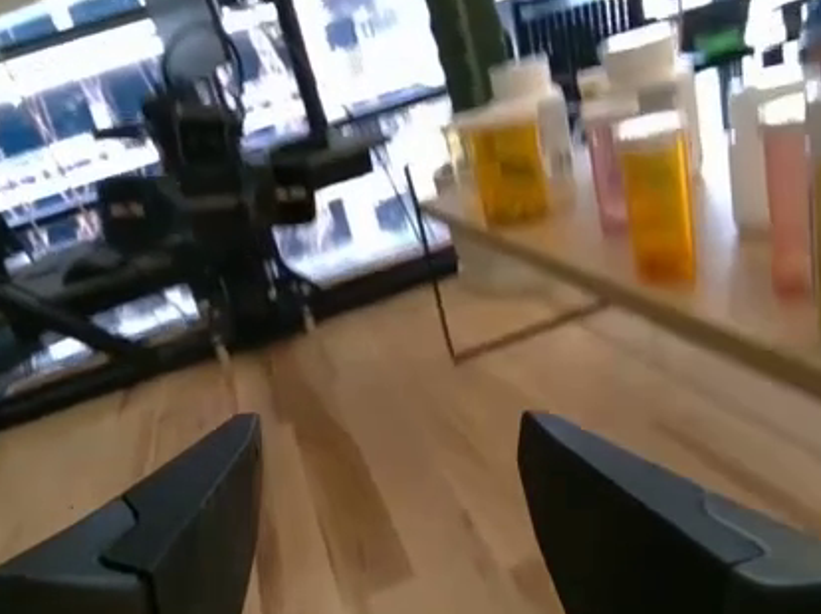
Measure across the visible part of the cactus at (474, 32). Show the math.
Physical span: about 6.3 cm
Edges: (437, 43), (500, 26)
Span in pixels = sqrt((500 - 437)^2 + (43 - 26)^2) = 65 px
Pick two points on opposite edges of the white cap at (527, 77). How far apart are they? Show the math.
Physical span: about 3.6 cm
Edges: (493, 84), (548, 73)
Span in pixels = sqrt((548 - 493)^2 + (84 - 73)^2) = 56 px
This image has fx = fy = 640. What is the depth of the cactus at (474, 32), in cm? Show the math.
Depth = focal length * physical span / span in pixels = 640 * 6.3 / 65 = 62.0 cm
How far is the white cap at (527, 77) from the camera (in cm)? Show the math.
Depth = focal length * physical span / span in pixels = 640 * 3.6 / 56 = 41.1 cm
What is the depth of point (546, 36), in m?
2.201
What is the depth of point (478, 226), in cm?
40.8
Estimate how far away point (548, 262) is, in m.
0.323
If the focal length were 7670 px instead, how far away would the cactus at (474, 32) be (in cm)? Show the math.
Depth = focal length * physical span / span in pixels = 7670 * 6.3 / 65 = 743.4 cm
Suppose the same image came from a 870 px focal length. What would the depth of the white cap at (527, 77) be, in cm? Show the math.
Depth = focal length * physical span / span in pixels = 870 * 3.6 / 56 = 55.9 cm
